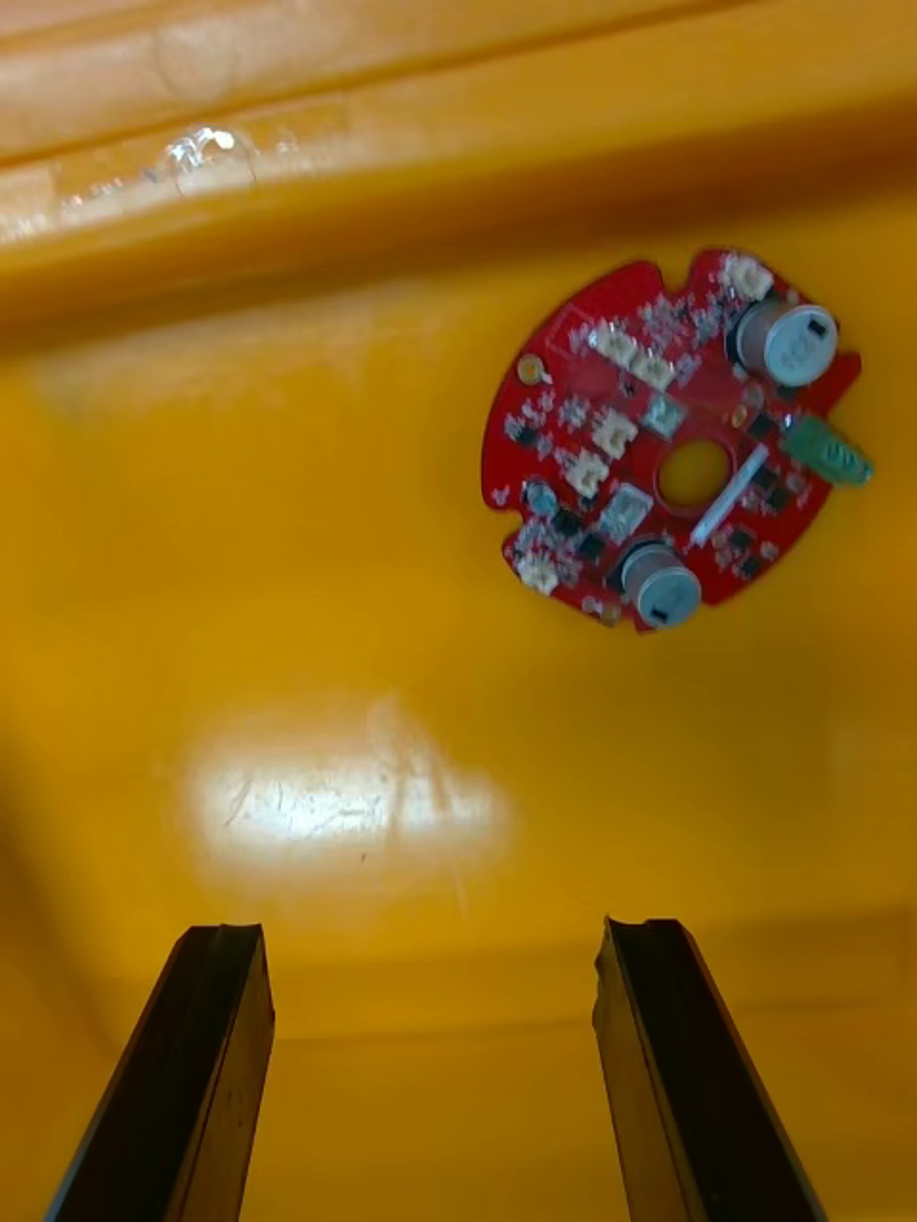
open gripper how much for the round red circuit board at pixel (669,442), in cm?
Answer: Around 8.9 centimeters
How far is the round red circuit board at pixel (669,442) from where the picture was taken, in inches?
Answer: Around 7.1 inches
